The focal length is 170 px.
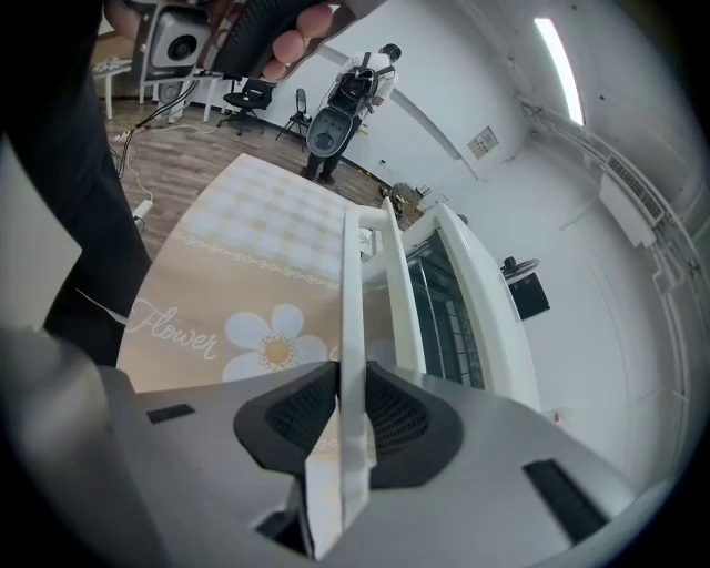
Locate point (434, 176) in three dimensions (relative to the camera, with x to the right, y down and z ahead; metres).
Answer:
(1.538, -2.082, 2.805)

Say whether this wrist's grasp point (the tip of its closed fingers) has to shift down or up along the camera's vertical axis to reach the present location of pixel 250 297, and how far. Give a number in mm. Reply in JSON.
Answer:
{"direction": "up", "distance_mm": 27}

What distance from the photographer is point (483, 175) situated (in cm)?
257.8

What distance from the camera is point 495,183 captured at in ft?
7.886

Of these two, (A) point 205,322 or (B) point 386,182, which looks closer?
(A) point 205,322

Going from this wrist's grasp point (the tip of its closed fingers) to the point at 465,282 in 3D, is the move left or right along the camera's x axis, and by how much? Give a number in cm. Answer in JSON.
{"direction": "right", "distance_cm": 11.8}

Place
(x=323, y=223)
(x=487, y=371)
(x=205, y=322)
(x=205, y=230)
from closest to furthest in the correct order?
(x=487, y=371) < (x=205, y=322) < (x=205, y=230) < (x=323, y=223)

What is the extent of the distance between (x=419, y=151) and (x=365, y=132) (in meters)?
1.152

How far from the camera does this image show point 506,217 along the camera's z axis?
2.231 meters

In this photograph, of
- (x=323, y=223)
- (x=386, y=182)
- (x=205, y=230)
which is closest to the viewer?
(x=205, y=230)

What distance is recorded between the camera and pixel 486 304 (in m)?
0.130

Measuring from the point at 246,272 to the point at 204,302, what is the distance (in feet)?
0.297

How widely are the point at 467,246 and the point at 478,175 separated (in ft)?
13.124

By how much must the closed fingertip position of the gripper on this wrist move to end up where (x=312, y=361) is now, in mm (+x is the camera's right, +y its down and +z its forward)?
(-70, 86, 171)

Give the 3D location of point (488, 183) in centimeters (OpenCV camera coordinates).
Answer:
(262.4, -196.6, 251.9)

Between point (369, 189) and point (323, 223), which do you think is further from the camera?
point (369, 189)

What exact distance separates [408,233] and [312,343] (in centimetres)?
25.1

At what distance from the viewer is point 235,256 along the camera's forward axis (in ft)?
0.901

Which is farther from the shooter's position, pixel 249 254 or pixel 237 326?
pixel 249 254

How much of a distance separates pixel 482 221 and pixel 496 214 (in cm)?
29.6

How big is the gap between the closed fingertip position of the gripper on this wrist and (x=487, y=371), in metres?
0.123

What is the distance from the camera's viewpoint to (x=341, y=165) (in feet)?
8.063

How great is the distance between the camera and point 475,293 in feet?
0.462

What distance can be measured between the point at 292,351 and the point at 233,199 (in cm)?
36.1

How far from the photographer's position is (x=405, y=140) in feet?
7.397

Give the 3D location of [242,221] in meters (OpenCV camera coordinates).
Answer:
(-0.244, -0.133, 0.310)

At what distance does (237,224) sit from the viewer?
0.301 meters
